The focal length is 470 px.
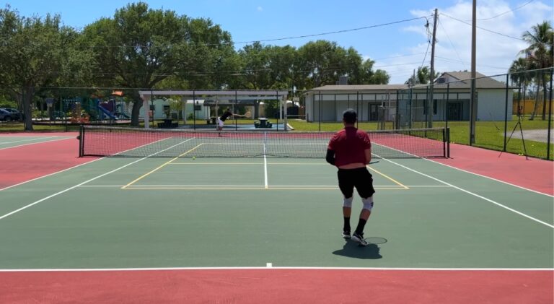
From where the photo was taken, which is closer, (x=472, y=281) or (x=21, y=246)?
(x=472, y=281)

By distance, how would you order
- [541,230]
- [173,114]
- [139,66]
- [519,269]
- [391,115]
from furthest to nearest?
[173,114], [139,66], [391,115], [541,230], [519,269]

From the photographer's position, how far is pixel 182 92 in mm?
36562

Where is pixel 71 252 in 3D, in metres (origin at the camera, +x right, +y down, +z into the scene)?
(-2.70, 1.31, 6.17)

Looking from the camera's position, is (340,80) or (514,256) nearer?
(514,256)

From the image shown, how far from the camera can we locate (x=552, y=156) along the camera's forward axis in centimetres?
1798

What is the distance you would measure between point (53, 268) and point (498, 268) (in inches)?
207

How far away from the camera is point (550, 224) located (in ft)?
25.5

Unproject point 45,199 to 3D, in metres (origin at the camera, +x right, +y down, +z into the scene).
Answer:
(-4.85, 1.00, 9.86)

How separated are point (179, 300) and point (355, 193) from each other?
640cm

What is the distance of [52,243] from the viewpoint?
6.58 metres

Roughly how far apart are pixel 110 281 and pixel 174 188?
20.6ft

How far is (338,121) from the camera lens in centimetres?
5362

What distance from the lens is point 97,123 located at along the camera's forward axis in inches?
1788

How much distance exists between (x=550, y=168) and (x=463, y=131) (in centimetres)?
1975

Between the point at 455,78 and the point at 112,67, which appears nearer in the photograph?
the point at 112,67

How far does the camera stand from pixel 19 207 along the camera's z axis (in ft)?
29.7

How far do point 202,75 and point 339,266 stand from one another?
42.5m

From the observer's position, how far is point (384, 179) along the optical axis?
513 inches

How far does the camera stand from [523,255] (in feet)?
19.9

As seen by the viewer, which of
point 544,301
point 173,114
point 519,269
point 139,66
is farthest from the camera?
point 173,114

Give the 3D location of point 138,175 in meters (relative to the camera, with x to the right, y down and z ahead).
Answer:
(-4.02, 0.67, 13.70)

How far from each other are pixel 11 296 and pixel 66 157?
14.9m
